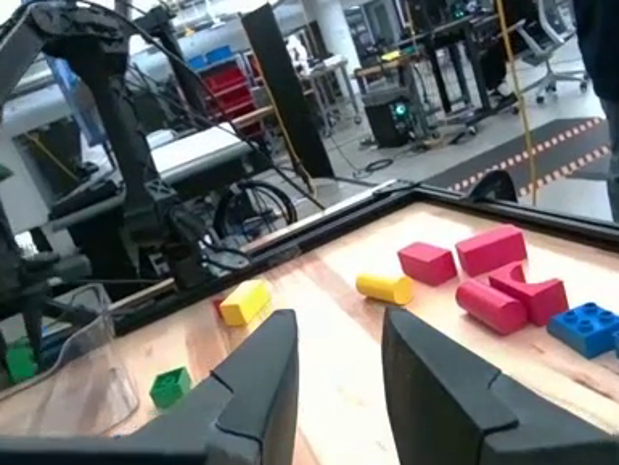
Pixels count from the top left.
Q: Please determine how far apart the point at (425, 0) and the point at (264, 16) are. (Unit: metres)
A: About 1.658 m
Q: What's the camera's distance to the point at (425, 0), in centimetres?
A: About 481.4 cm
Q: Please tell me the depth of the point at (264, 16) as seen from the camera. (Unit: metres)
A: About 4.051 m
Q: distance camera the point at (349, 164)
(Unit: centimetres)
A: About 536.9 cm
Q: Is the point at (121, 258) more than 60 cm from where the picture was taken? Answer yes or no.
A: Yes
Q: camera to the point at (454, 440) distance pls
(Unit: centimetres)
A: About 6.8 cm
